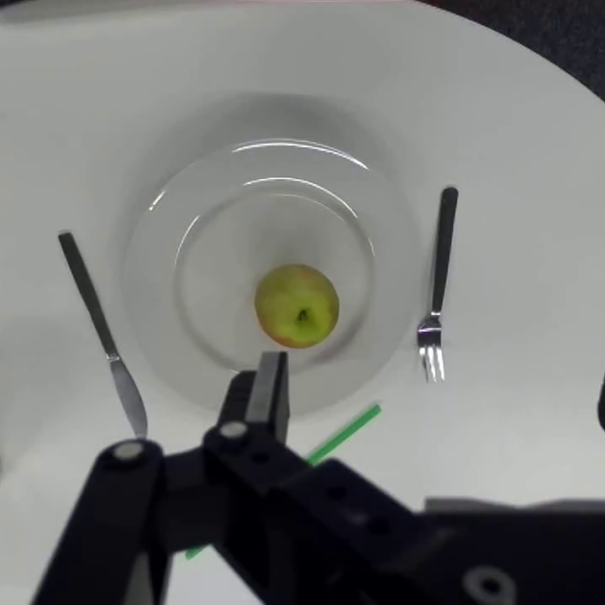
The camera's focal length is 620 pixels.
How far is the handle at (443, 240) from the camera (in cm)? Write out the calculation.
Real size ≈ 11.7 cm
Edges: (434, 314), (450, 187)
Size in pixels = √((450 − 434)² + (314 − 187)²) = 128 px
Distance = focal length × real size / size in pixels = 620 × 11.7 / 128 = 56.7 cm
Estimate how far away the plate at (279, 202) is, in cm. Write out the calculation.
Real size ≈ 24.9 cm
Edges: (125, 262), (420, 290)
Size in pixels = √((420 − 125)² + (290 − 262)²) = 296 px
Distance = focal length × real size / size in pixels = 620 × 24.9 / 296 = 52.2 cm
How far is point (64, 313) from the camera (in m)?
0.488
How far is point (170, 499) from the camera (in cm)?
11.0
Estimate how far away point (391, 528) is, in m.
0.087
